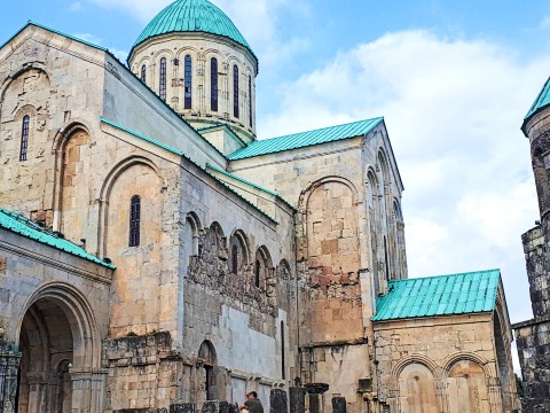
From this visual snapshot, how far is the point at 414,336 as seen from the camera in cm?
2188

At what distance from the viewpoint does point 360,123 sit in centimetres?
2692

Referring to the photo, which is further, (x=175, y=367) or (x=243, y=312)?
(x=243, y=312)

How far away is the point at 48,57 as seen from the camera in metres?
20.3

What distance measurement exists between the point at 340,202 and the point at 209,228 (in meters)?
6.92

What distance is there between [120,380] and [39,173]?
6.47m

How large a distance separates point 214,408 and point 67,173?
8.98 meters

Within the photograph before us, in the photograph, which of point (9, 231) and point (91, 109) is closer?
point (9, 231)

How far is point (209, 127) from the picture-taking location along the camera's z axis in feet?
92.1

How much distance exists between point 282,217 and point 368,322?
453 centimetres

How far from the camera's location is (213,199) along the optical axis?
1924 cm

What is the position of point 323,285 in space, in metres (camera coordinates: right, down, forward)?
(1.65, 2.66, 23.78)

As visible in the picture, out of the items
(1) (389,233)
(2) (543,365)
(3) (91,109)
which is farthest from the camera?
(1) (389,233)

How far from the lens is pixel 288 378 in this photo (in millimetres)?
22187

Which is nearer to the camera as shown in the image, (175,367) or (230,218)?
(175,367)

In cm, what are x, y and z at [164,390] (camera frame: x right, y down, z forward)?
(-252, 419, 1583)

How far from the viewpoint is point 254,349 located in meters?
20.5

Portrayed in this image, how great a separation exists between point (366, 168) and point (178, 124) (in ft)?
21.9

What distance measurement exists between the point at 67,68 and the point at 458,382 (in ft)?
47.9

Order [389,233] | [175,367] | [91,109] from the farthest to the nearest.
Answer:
1. [389,233]
2. [91,109]
3. [175,367]

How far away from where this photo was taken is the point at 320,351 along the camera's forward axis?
910 inches

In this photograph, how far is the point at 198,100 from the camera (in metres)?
29.0

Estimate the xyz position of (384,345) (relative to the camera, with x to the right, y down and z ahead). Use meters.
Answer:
(3.47, 4.42, 22.21)
